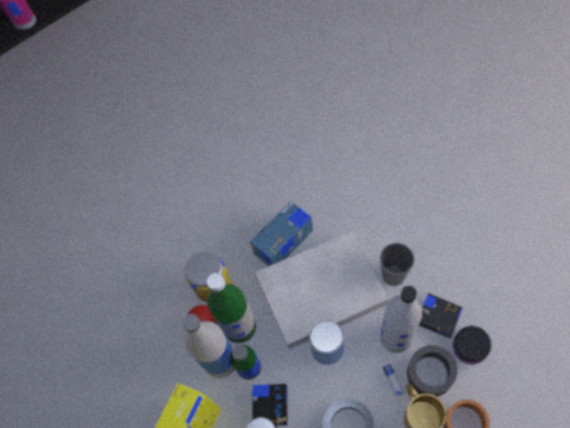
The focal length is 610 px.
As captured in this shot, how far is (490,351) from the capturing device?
131.8 cm

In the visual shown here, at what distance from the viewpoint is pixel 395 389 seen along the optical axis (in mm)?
1313

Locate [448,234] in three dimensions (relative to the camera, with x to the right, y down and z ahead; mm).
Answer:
(408, 51, 1493)

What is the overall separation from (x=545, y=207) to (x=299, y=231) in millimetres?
636

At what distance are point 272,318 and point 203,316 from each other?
0.160 meters

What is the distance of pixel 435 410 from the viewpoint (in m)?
1.297

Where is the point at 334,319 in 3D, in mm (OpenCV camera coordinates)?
(112, 241, 1373)

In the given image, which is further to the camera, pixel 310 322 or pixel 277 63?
pixel 277 63

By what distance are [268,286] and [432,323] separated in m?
0.387

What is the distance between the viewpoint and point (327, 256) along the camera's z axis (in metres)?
1.446

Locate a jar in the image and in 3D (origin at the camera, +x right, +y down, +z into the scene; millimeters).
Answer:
(200, 272), at (-182, 131, 1378)

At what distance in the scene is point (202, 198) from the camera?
1598 mm

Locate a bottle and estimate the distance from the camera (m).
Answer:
(208,346), 1.200 m

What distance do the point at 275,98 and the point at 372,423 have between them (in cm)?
91.3

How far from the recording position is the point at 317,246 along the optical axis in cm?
146.0

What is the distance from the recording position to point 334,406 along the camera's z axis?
130.4cm

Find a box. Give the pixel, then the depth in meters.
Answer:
(439, 316), 1.370 meters

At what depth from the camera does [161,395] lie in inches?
54.18
